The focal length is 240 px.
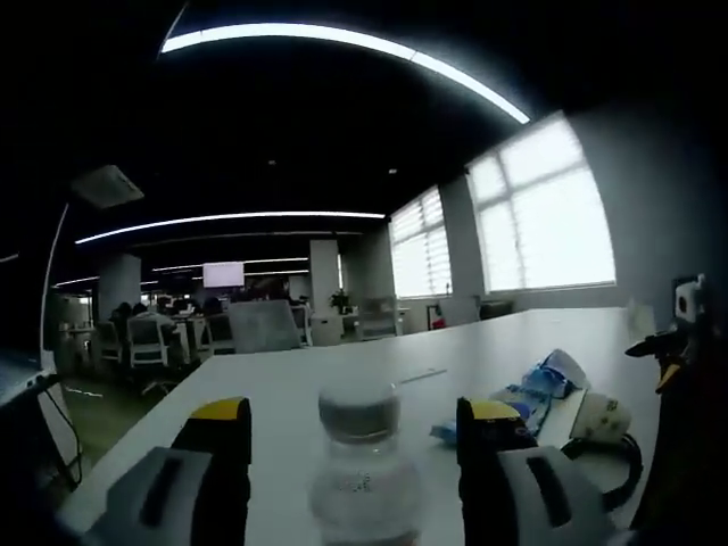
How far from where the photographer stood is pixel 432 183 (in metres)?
3.558

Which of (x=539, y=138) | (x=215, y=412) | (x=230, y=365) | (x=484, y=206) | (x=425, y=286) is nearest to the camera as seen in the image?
(x=215, y=412)

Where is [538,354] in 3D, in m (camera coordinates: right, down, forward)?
(0.537, 0.193, 0.564)

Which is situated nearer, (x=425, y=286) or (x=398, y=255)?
(x=425, y=286)

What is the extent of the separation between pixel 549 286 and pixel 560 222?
0.679 metres

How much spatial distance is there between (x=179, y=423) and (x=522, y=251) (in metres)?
3.016

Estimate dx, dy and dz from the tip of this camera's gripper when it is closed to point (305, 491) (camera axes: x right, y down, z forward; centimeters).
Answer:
(-6.0, 17.7, 7.2)

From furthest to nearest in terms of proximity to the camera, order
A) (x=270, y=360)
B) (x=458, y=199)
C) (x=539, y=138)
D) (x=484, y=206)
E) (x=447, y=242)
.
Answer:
(x=447, y=242), (x=458, y=199), (x=484, y=206), (x=539, y=138), (x=270, y=360)

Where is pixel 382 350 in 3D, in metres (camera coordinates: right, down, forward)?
(0.088, 0.240, 0.933)

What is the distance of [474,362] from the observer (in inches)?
24.86

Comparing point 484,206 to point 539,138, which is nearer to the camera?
point 539,138

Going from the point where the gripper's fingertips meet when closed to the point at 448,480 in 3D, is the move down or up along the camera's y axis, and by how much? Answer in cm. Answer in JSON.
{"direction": "down", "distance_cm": 16.3}

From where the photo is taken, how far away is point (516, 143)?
6.574 ft

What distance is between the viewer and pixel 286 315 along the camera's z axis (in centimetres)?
152.2

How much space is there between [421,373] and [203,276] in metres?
3.252

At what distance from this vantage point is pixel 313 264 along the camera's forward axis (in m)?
5.569

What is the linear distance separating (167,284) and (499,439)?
3.966 m

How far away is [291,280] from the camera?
5.601m

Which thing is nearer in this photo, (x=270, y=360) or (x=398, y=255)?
(x=270, y=360)

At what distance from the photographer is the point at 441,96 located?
178.0cm

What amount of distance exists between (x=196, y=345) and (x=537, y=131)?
5.576 metres

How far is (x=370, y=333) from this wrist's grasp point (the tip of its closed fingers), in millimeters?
2688

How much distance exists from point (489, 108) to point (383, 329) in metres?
2.934

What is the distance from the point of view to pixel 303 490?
19.8cm

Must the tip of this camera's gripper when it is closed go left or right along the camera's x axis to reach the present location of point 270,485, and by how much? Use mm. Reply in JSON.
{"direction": "left", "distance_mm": 105}

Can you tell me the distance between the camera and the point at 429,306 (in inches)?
133.58

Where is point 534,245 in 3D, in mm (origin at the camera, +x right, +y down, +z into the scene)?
(1896, -493, 2108)
